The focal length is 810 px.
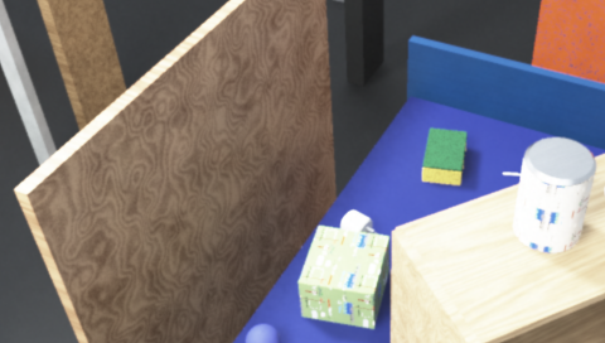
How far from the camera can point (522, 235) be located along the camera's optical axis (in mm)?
876

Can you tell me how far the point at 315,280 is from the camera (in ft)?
3.870

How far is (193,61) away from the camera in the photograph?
124.9cm

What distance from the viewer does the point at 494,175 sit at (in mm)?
1433

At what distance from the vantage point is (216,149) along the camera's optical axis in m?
1.385

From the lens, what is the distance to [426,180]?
143.1 centimetres

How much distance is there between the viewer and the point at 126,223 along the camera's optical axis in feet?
3.999

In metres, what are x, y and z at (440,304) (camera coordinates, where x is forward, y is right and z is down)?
(0.835, 0.143, 0.138)

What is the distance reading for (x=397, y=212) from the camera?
54.45 inches

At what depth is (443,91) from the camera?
158.2 cm
